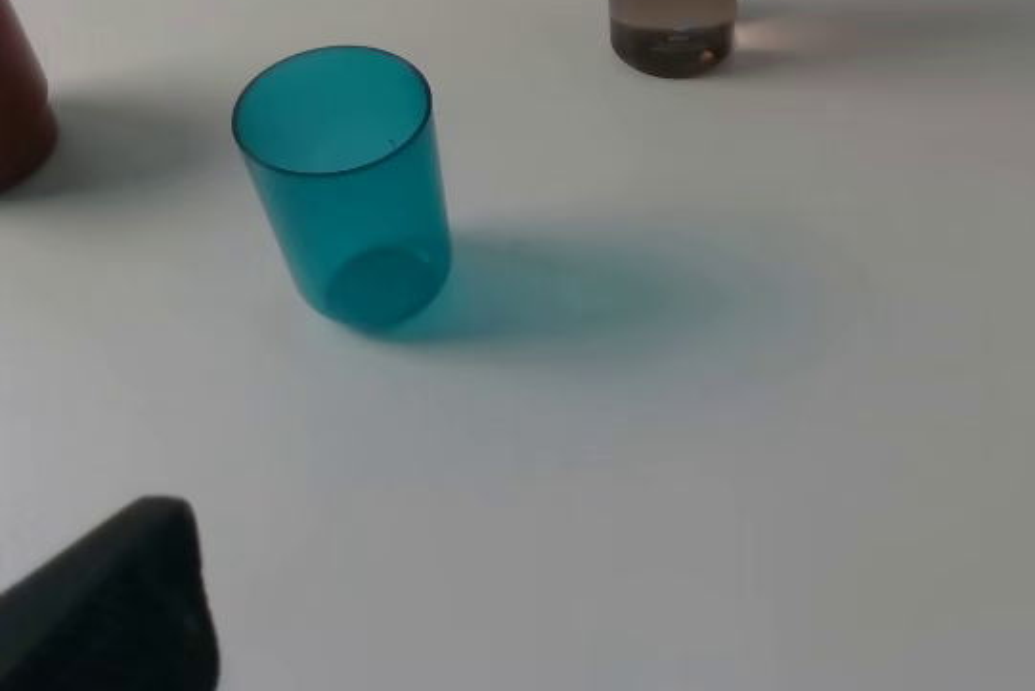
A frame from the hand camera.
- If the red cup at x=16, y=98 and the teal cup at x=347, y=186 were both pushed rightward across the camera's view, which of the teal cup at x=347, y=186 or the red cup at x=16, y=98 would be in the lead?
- the teal cup
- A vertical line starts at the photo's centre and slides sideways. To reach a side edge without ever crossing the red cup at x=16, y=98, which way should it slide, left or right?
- right
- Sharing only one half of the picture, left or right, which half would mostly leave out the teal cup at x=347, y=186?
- right
